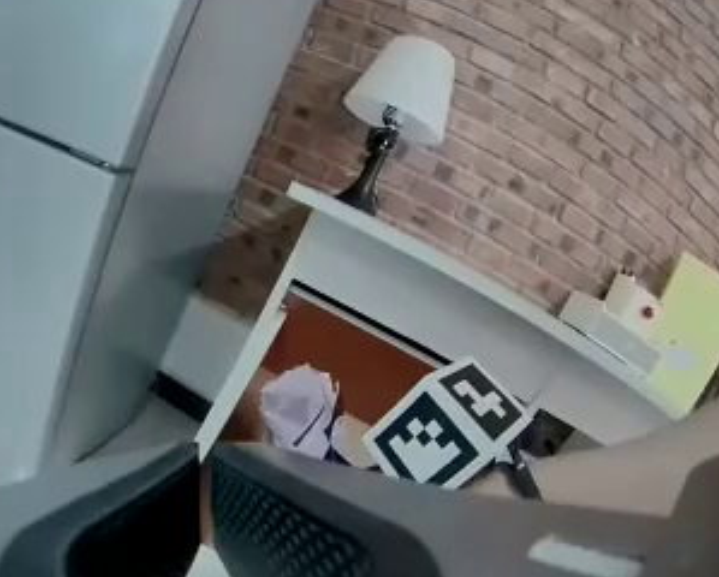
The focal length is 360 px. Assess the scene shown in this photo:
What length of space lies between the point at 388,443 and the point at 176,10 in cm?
41.4

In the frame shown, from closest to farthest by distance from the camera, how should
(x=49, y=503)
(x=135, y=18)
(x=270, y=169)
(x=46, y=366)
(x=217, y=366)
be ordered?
(x=49, y=503) < (x=135, y=18) < (x=46, y=366) < (x=270, y=169) < (x=217, y=366)

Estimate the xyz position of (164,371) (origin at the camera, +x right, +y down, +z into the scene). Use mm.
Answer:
(-550, 256, 944)

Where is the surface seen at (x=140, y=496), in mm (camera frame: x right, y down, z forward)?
(-46, 50, 67)

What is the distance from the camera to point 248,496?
0.088m

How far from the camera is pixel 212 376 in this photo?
3.171 feet

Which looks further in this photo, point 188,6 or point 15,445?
point 15,445

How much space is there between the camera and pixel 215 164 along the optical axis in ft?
1.904

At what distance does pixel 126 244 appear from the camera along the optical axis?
384 millimetres

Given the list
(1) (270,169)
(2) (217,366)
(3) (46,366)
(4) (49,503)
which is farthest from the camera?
(2) (217,366)

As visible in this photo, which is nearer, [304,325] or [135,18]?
[135,18]

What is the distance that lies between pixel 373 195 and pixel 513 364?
0.501 metres

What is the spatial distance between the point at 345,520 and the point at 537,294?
992 mm

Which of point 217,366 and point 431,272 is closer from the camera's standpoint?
point 431,272

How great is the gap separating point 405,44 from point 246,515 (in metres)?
0.803

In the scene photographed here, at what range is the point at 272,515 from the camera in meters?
0.082

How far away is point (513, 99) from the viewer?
85.3 cm

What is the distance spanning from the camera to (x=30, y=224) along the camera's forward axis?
287 mm

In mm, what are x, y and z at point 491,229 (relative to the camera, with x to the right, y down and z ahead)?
(319, -135, 916)

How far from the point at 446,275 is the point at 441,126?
485 millimetres

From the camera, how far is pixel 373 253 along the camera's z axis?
1.175 ft

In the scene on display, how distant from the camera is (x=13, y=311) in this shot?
0.312 metres

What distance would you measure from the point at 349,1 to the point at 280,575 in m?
1.036
